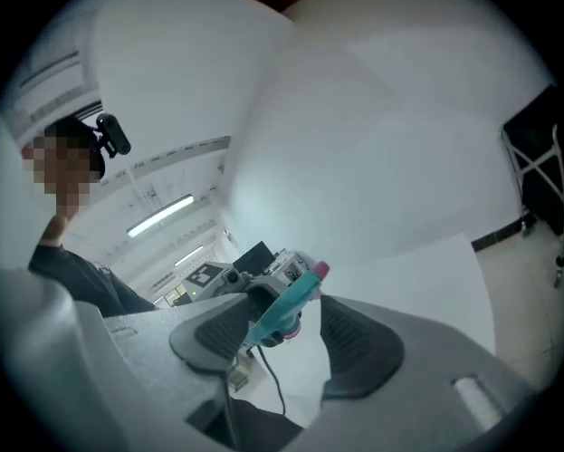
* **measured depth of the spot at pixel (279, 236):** 7.1 ft
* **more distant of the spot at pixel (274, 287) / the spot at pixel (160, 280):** the spot at pixel (160, 280)
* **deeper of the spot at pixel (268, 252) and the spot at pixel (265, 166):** the spot at pixel (268, 252)
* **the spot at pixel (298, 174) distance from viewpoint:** 4.4 ft
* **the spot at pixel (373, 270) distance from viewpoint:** 1.6 ft
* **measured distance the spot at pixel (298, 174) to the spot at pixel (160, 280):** 19.4 ft
